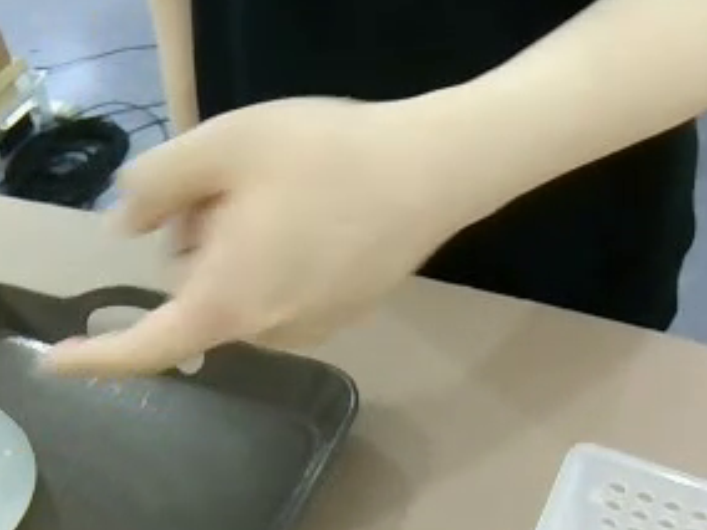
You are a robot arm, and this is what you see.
Prompt: Camera distance of pixel (46,38)?
Response: approximately 286.2 cm

Prompt: Estimate the distance from the camera to pixel (509,344).
Response: approximately 49.6 cm

Prompt: How much farther off is pixel (13,177) than pixel (312,466)?
Response: approximately 178.1 cm

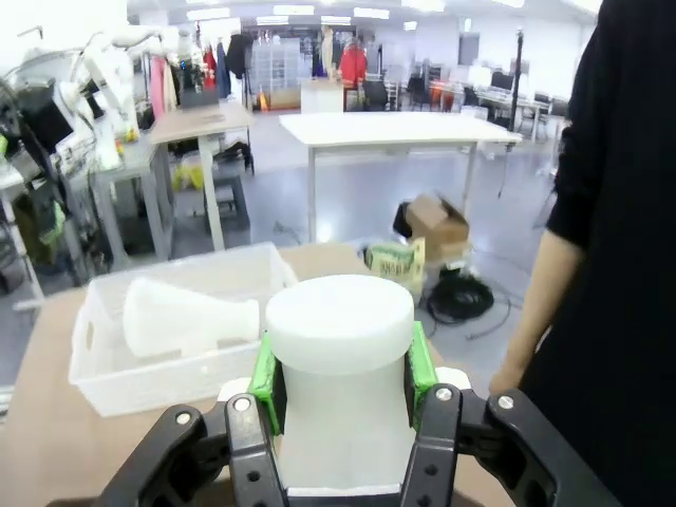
Prompt: Camera distance of pixel (494,467)?
Response: approximately 9.4 cm

Prompt: Estimate the distance from the camera to pixel (227,63).
Response: approximately 345.0 cm

Prompt: How much farther off is the flask at (185,315) than the basket at (168,375)?
Response: approximately 8.5 cm

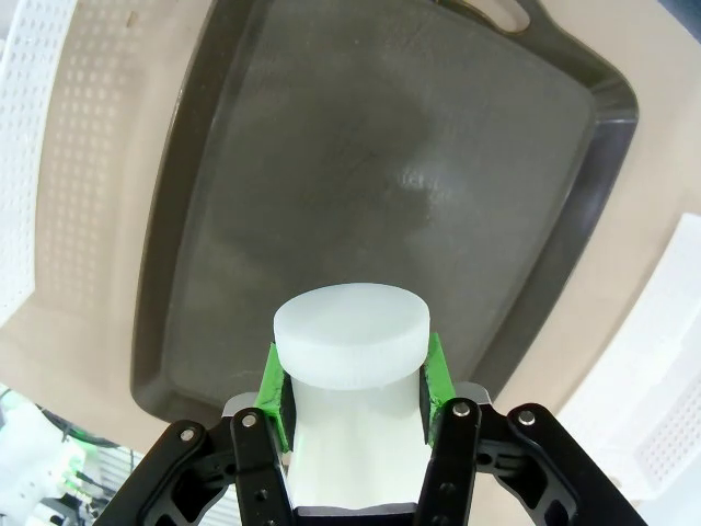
Prompt: Camera distance of the tray at (438,141)?
Response: approximately 24.9 cm

Prompt: Estimate the distance from the camera to pixel (114,130).
Response: approximately 23.6 cm

Prompt: How much farther off is pixel (684,369) than pixel (84,201)?
Response: approximately 9.3 cm

